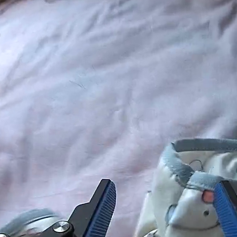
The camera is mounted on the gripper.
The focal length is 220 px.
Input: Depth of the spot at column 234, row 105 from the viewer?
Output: about 8in
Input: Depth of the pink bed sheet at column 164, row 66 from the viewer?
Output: about 10in
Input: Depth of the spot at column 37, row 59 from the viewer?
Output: about 14in
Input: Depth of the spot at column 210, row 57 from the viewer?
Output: about 10in
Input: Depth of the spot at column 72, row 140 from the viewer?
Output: about 9in
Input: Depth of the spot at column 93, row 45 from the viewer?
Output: about 13in
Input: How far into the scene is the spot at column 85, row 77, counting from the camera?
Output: about 11in
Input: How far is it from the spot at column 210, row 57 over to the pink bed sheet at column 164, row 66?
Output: about 2in
